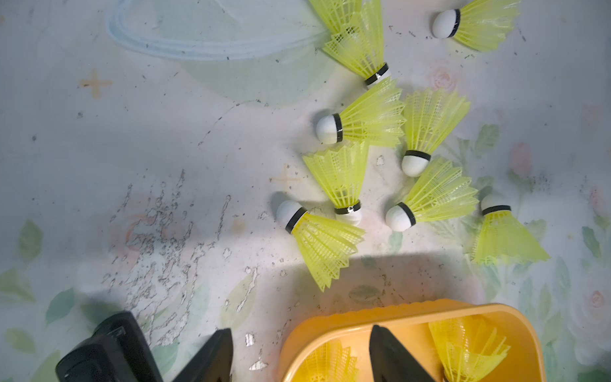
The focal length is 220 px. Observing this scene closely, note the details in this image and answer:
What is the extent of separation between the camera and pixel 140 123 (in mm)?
201

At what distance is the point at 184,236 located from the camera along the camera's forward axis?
0.197 metres

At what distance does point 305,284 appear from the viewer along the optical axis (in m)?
0.219

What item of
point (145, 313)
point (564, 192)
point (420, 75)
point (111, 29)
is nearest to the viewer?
point (145, 313)

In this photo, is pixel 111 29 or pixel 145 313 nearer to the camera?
pixel 145 313

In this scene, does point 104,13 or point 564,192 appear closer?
point 104,13

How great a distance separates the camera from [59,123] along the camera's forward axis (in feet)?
0.608

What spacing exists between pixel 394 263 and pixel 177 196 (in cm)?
23.2

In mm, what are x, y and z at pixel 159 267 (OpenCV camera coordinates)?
(-128, 63, 189)

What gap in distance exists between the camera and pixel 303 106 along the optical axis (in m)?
0.244

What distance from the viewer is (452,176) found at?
0.229 m

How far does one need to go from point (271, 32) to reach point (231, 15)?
0.139ft

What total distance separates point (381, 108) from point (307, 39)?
117 mm

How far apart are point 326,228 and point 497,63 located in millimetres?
343

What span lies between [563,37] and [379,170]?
1.282 ft

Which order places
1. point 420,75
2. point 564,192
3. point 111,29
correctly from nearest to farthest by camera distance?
1. point 111,29
2. point 420,75
3. point 564,192

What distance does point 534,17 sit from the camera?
1.170ft

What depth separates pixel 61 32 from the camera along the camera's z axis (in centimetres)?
19.5

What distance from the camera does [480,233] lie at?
0.268m

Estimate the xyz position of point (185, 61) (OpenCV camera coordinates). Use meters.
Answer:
(-0.116, -0.116, 0.218)

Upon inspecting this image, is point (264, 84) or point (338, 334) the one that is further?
point (264, 84)

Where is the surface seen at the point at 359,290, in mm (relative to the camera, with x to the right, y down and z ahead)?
(57, 100, 232)

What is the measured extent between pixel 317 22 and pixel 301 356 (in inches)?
12.03
